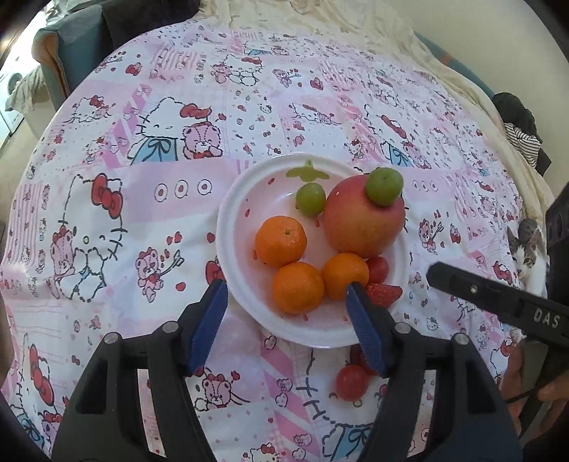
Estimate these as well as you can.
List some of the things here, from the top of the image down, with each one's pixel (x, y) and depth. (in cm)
1. green grape: [383, 186]; 15.6 cm
2. white plate: [264, 191]; 21.6 cm
3. green grape: [310, 199]; 21.3 cm
4. red apple: [352, 223]; 17.5 cm
5. red cherry tomato: [378, 267]; 19.6 cm
6. red strawberry: [384, 295]; 16.9 cm
7. red cherry tomato: [352, 381]; 13.8 cm

